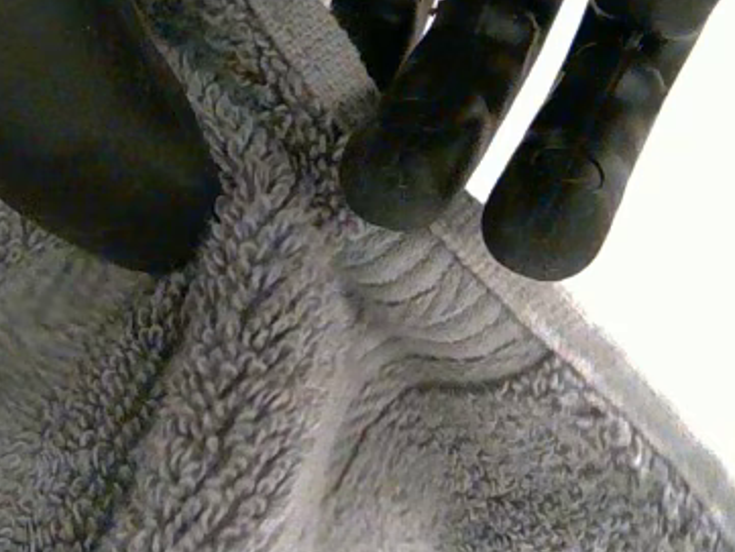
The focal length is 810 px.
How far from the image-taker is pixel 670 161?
0.564 meters

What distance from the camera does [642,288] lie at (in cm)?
55.7

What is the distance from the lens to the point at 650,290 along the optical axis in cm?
55.4

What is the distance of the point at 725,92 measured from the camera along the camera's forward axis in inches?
21.66

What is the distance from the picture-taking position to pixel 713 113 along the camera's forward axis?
21.77 inches

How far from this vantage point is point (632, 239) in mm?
570

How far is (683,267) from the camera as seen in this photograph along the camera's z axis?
21.39 inches
